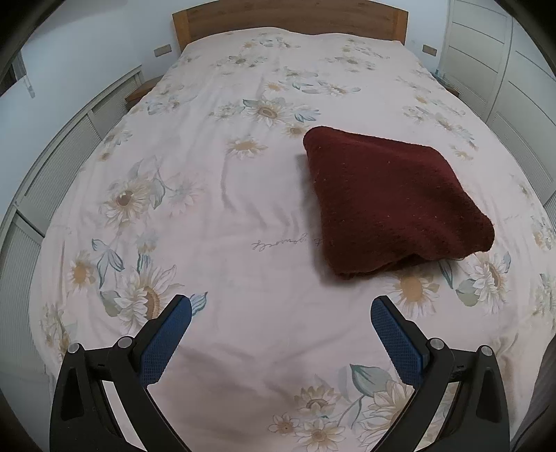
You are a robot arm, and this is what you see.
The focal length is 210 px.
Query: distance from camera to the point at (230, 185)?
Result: The camera is 344 millimeters from the point at (230, 185).
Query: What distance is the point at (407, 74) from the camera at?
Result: Depth: 738 millimeters.
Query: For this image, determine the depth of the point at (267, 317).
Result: Roughly 238 millimeters.
